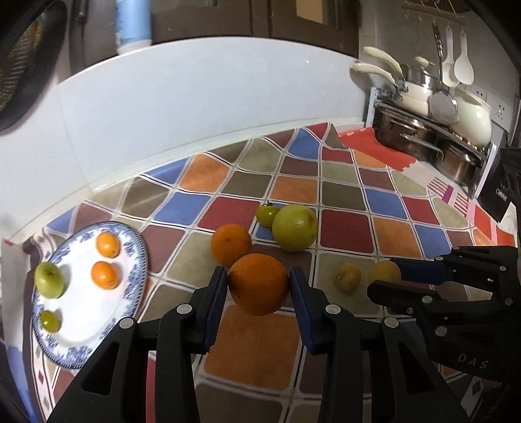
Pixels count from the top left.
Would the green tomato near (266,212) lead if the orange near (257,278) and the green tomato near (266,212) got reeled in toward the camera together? no
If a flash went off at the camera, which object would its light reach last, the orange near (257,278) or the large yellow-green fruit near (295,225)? the large yellow-green fruit
